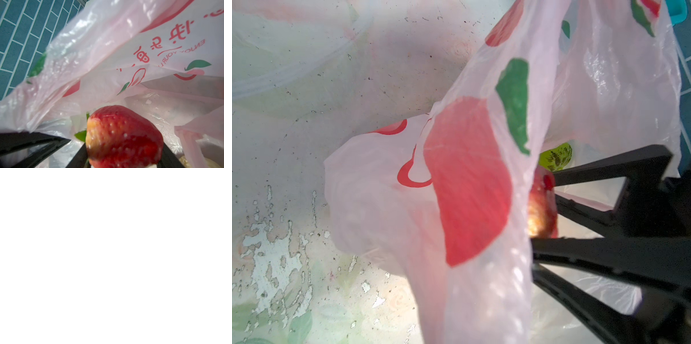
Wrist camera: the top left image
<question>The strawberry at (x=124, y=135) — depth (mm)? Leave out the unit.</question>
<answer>62</answer>
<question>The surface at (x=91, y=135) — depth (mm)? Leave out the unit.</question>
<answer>69</answer>
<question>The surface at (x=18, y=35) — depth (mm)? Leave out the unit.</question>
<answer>487</answer>
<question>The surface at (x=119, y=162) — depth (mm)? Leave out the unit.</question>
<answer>60</answer>
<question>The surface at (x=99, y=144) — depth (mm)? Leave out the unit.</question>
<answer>65</answer>
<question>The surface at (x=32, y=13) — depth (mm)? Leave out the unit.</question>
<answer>509</answer>
